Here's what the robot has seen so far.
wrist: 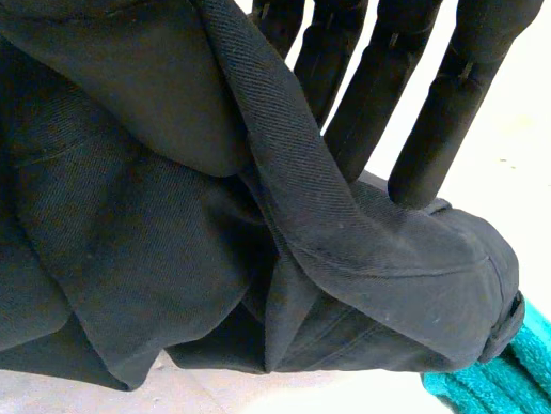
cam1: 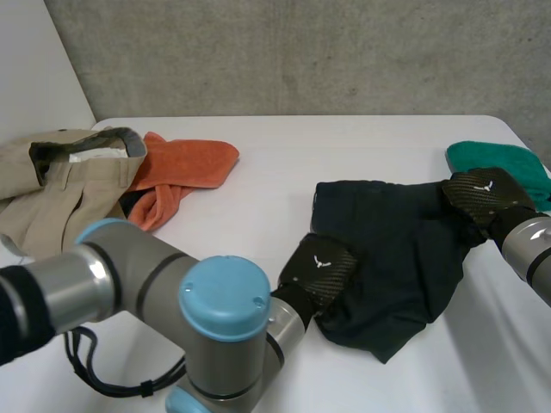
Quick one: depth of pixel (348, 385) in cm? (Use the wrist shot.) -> 26.4 cm
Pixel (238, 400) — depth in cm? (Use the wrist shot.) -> 21.6 cm
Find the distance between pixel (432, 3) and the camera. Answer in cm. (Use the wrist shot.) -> 11.7 cm
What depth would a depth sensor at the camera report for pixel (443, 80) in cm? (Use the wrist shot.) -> 11.7 cm
